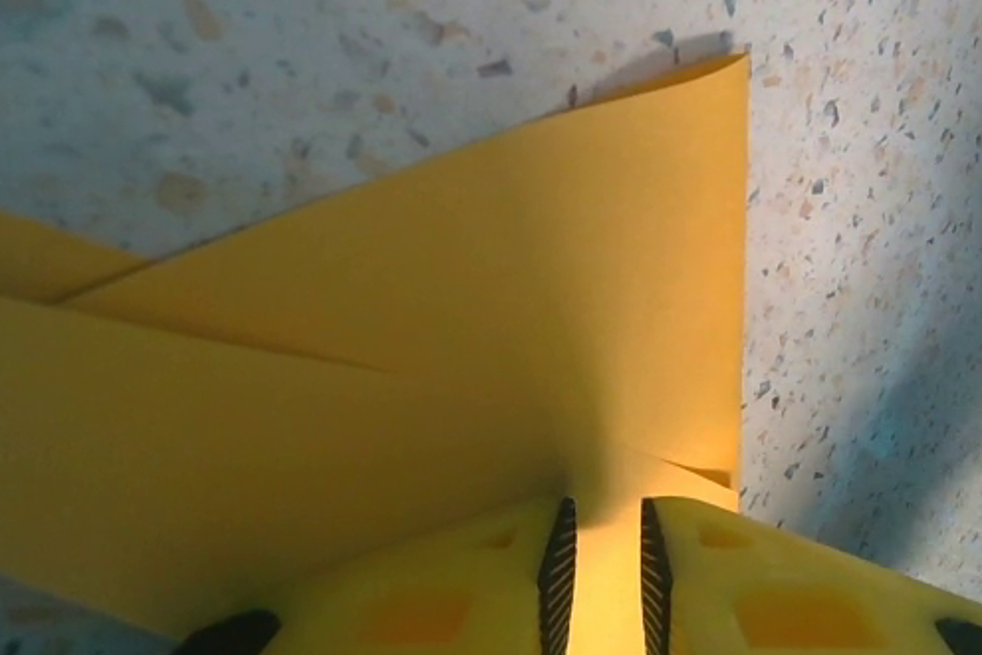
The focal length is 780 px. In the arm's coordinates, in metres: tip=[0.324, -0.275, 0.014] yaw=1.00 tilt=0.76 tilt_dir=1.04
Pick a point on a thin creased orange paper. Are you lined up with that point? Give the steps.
Thin creased orange paper: pixel (546, 270)
Going straight down, the gripper lands at: (577, 511)
Offset right in the image: about -0.003 m
Offset up in the image: about 0.035 m
Image right, in the arm's axes = (cos(yaw), sin(yaw)) = (cos(1.00), sin(1.00)) = (0.540, 0.841)
Image up, in the arm's axes = (-sin(yaw), cos(yaw)) = (-0.841, 0.540)
Move = offset right * image right + offset up * image up = -0.003 * (0.540, 0.841) + 0.035 * (-0.841, 0.540) = (-0.031, 0.016) m
New position = tip + move = (0.324, -0.275) + (-0.031, 0.016) = (0.293, -0.259) m
Length of the move = sqrt((-0.031)^2 + 0.016^2) = 0.035 m
Lined up (within 0.02 m)? 0.035 >= 0.02, so no
